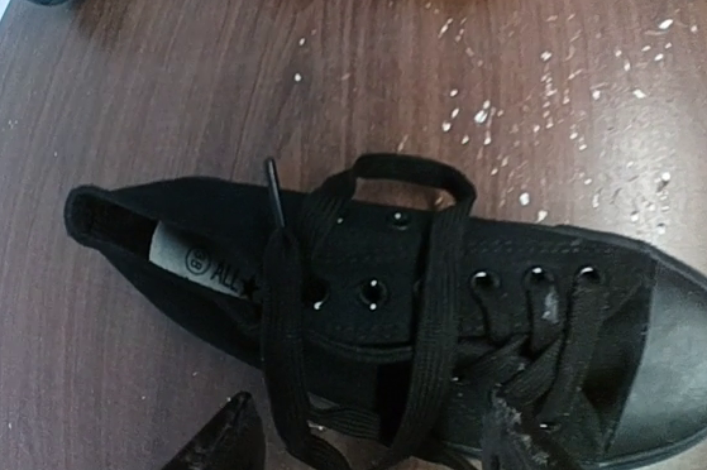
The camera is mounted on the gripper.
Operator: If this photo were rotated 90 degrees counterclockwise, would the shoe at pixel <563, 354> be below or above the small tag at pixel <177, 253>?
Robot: above
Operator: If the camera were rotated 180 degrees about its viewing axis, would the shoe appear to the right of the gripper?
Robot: no
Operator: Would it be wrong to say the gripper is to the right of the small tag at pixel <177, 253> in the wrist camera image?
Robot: no
